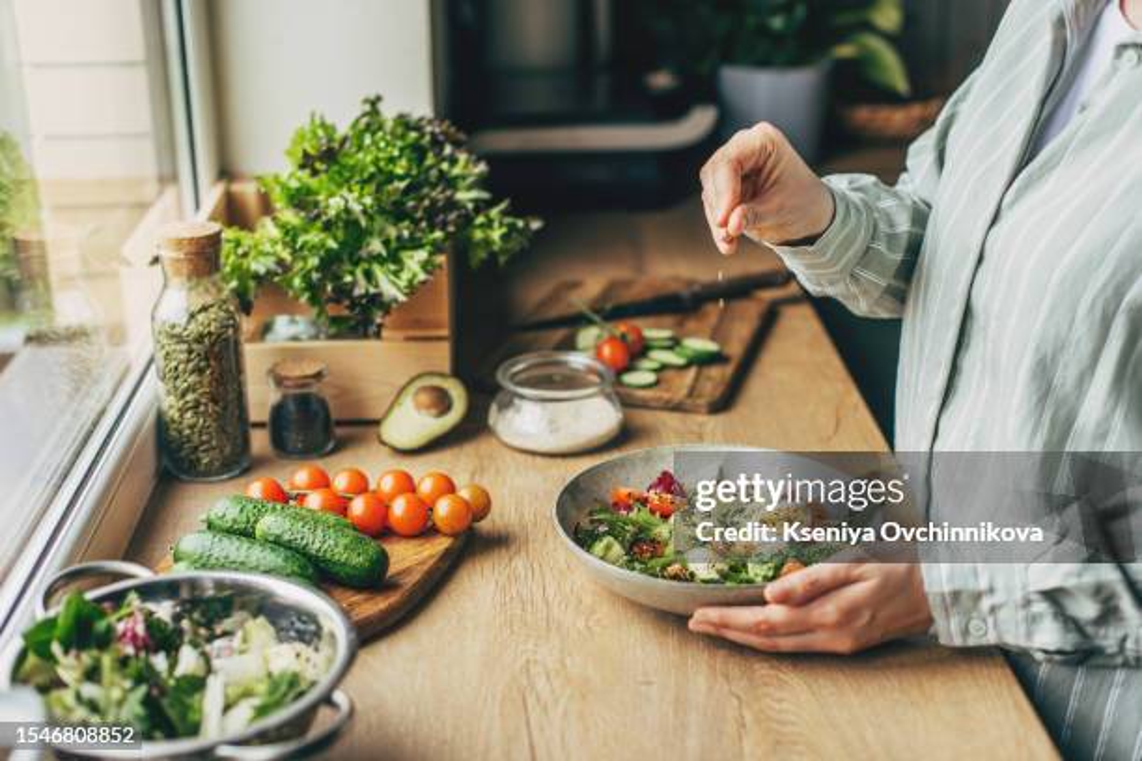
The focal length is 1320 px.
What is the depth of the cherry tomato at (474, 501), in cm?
143.1
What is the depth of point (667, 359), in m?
1.916
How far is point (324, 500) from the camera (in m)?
1.415
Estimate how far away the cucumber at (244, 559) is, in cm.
123.7
